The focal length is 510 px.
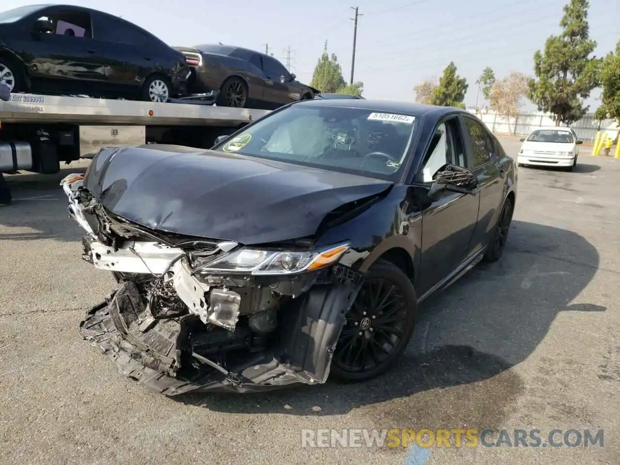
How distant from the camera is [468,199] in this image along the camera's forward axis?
4.24 meters

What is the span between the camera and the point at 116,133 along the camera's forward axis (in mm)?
8367

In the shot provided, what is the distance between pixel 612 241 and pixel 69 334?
734cm

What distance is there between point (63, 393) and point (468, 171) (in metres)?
2.87

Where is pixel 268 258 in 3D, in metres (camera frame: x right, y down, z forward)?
(-0.20, 0.12, 2.44)

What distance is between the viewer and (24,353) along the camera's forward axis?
10.8 ft

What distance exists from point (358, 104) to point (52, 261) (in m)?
3.40

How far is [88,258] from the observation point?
312 centimetres

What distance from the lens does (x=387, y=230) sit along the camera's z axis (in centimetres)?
300

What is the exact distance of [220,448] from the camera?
2.51m

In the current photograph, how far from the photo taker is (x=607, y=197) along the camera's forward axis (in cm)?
1193

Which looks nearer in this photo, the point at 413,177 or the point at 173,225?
the point at 173,225

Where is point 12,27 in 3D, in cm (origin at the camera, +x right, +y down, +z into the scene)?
(-400, -275, 679)

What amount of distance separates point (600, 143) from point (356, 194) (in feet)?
101

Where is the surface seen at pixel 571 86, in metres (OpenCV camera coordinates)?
(20.27, -11.31, 39.16)

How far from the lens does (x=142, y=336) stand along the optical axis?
9.37ft

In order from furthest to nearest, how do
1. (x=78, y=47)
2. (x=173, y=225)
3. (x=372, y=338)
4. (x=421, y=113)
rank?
(x=78, y=47), (x=421, y=113), (x=372, y=338), (x=173, y=225)

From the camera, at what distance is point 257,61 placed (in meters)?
10.9

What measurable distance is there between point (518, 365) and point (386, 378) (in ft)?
3.37

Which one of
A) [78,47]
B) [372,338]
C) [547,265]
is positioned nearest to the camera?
[372,338]

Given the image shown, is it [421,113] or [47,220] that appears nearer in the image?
[421,113]

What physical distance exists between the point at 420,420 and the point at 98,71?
7.26 meters

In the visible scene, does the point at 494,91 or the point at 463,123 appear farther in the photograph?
the point at 494,91
